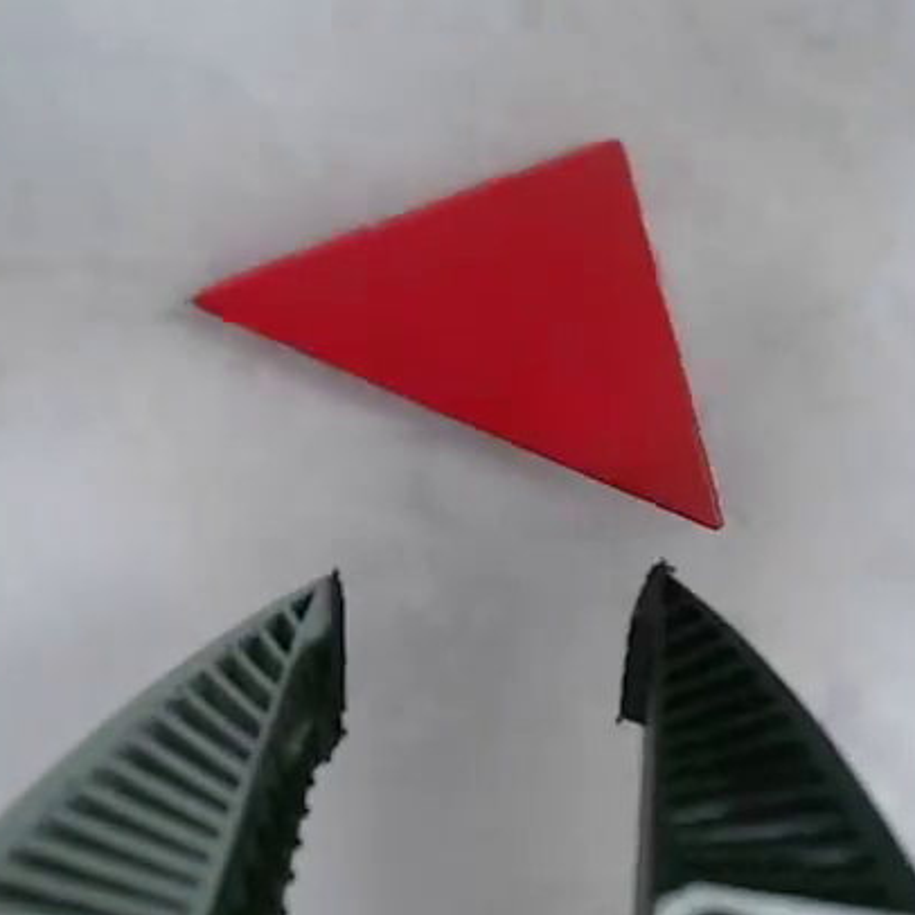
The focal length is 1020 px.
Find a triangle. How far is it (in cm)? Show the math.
Location: (496, 327)
Edge pixels: (455, 418), (570, 151)
Size in pixels = √((570 − 455)² + (418 − 151)²) = 291 px
Actual size ≈ 4.4 cm
Distance = focal length × actual size / size in pixels = 1020 × 4.4 / 291 = 15.4 cm
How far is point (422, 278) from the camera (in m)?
0.155
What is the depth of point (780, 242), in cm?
16.1
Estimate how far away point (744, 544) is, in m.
0.177
